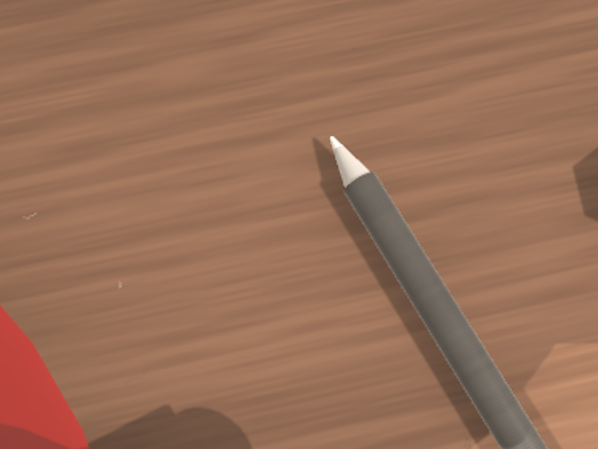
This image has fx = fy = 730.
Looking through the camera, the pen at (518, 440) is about 13.7 cm away.
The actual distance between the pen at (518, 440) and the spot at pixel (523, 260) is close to 3.8 cm.
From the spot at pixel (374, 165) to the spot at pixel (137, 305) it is 5.8 cm.
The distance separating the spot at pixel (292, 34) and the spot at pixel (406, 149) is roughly 3.7 cm.
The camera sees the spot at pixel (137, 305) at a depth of 14.6 cm.
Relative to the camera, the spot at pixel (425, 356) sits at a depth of 14.8 cm.
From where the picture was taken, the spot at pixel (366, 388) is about 14.5 cm away.
